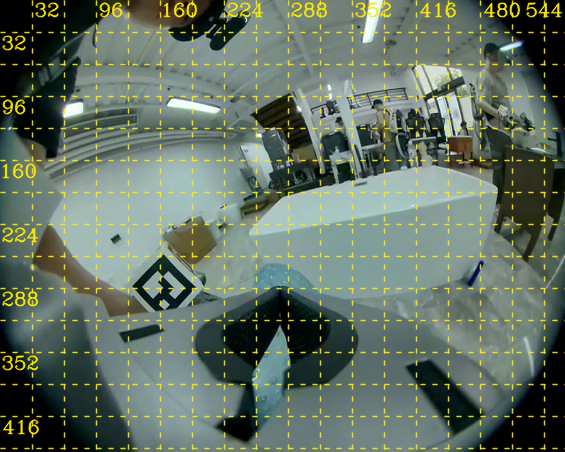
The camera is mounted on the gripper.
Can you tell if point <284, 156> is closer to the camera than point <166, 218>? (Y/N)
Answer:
N
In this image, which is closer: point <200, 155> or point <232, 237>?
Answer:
Point <232, 237>
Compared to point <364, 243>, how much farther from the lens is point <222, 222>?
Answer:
Roughly 2.9 meters
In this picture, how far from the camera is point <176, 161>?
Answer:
Roughly 2.5 meters
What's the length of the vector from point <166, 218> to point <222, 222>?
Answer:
Roughly 1.5 meters
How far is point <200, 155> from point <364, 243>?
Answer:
Roughly 4.2 meters
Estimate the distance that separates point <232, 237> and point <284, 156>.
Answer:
Roughly 2.6 meters
